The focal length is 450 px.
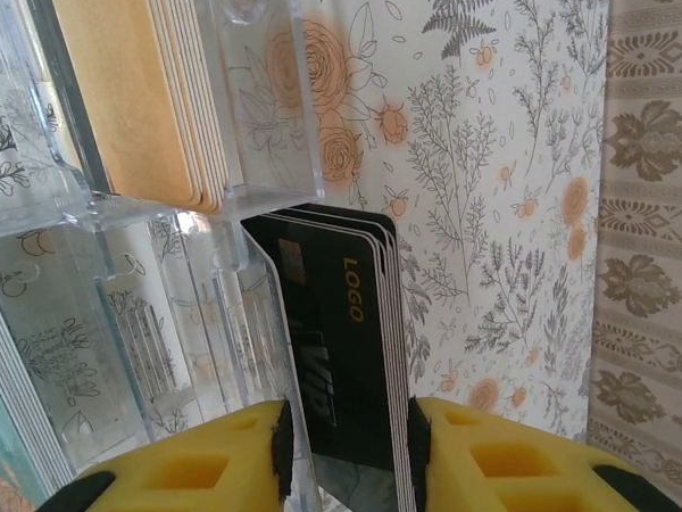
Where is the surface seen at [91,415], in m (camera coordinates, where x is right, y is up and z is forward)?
(-0.102, -0.066, 0.183)

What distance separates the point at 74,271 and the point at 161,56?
0.383 ft

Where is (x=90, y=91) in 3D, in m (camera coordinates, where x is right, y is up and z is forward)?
(-0.055, 0.036, 0.097)

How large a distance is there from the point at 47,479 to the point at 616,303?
49.6 cm

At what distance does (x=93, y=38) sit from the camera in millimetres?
89

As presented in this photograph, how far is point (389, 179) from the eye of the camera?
24.4 cm

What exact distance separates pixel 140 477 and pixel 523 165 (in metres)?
0.309

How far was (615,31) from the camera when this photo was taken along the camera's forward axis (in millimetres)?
362

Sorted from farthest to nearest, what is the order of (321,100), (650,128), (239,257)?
1. (650,128)
2. (321,100)
3. (239,257)

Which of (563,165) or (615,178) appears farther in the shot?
(615,178)

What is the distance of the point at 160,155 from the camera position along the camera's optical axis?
9.1 cm

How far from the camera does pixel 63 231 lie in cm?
16.1

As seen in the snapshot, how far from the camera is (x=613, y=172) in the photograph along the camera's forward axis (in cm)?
40.8

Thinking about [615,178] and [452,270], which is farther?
[615,178]

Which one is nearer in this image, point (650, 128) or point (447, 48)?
point (447, 48)

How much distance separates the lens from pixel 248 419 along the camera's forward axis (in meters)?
0.081

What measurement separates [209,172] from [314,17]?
0.464ft

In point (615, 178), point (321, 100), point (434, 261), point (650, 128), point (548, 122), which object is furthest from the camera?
point (615, 178)

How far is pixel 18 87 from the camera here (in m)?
0.144

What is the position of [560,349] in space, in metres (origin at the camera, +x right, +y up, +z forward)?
(0.207, -0.088, 0.413)

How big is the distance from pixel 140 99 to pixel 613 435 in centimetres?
61.7

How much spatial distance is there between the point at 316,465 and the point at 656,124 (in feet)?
1.301

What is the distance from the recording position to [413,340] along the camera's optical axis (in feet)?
0.945
